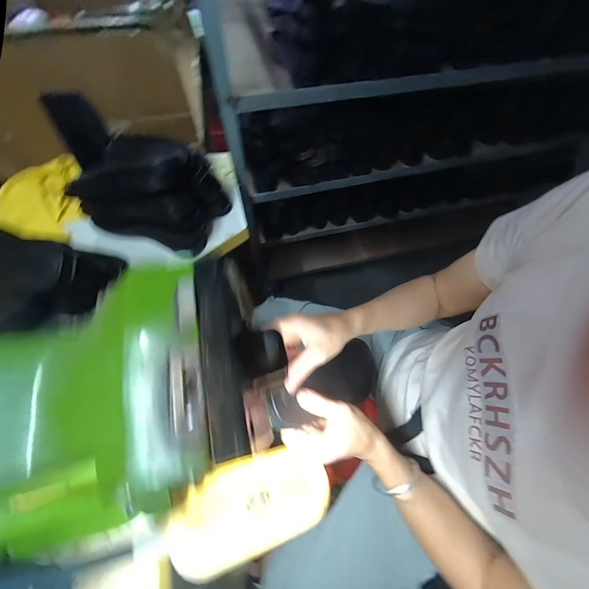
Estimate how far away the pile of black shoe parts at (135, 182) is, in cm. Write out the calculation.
Edges: (46, 113), (230, 202)
Physical size ~ 40.5 cm
Size in the image = sqrt((230 - 46)**2 + (202 - 113)**2) = 204 px
Focal length ~ 250 px
Depth = focal length * physical size / size in the image = 250 * 40.5 / 204 = 49.6 cm
